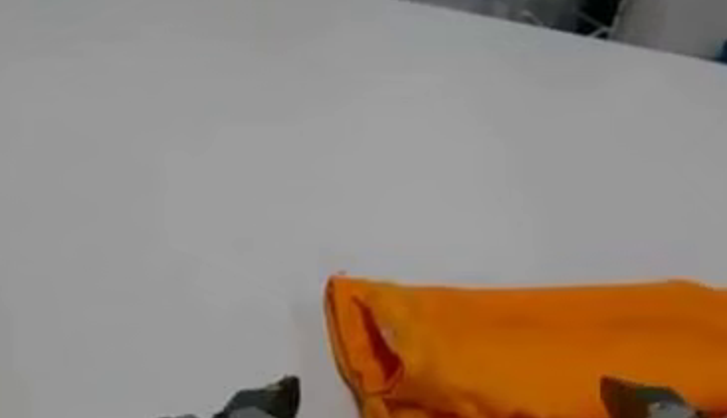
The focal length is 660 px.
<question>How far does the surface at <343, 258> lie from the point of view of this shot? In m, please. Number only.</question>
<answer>0.313</answer>
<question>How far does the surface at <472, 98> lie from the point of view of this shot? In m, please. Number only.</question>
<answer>0.494</answer>
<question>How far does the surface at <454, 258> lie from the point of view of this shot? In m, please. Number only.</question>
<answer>0.329</answer>
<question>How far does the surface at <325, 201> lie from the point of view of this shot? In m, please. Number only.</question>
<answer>0.349</answer>
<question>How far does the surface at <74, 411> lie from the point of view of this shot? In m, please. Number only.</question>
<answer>0.221</answer>
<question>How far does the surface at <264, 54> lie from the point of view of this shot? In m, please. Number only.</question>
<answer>0.478</answer>
